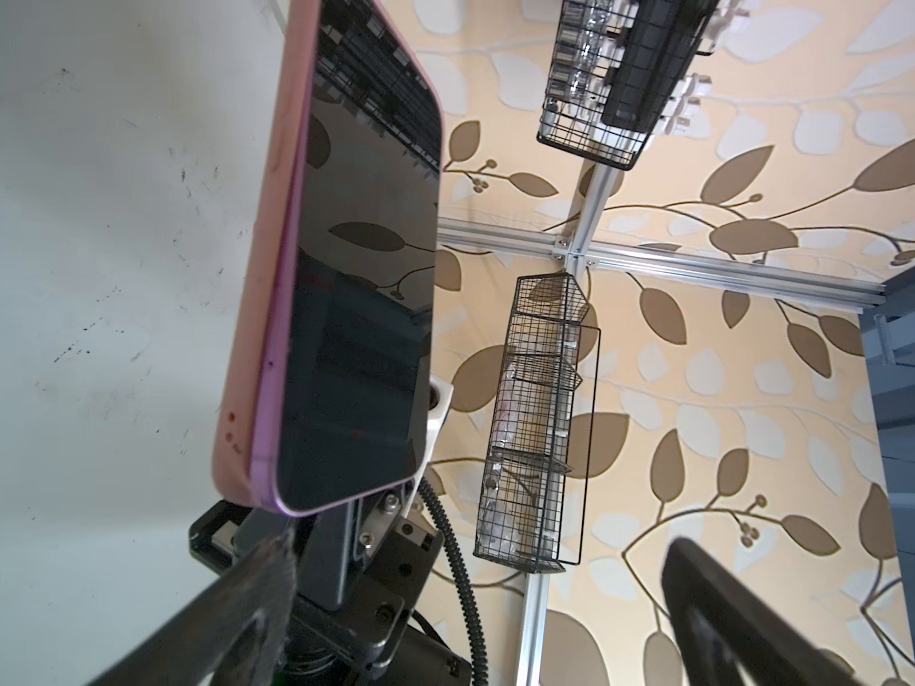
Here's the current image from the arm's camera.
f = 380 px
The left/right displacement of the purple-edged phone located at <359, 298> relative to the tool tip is 37 millimeters left.
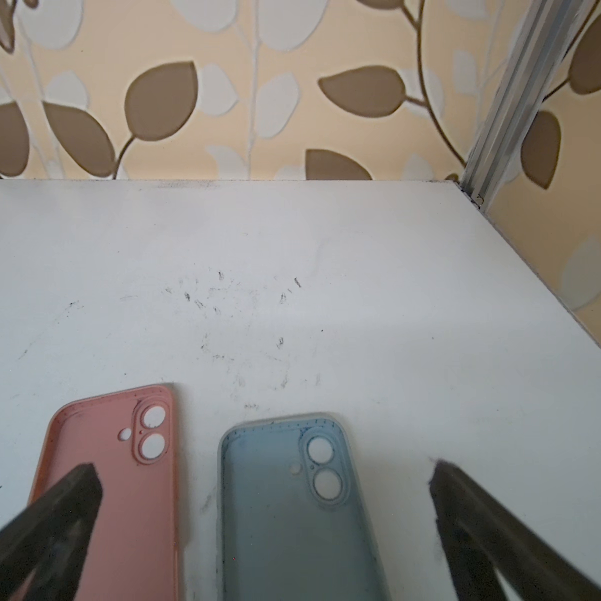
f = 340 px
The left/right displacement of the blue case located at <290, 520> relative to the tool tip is 15 millimeters right.
